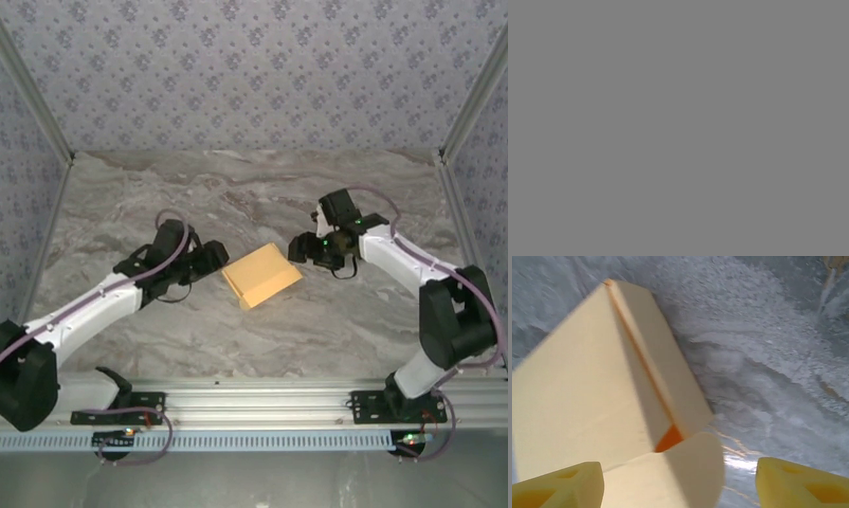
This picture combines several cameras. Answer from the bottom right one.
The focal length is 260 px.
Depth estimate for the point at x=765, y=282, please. 14.6 centimeters
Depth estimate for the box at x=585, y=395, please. 15.0 centimeters
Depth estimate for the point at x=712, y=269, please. 15.8 centimeters
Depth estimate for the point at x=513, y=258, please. 23.9 centimeters
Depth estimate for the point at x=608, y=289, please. 14.5 centimeters
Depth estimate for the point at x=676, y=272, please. 16.9 centimeters
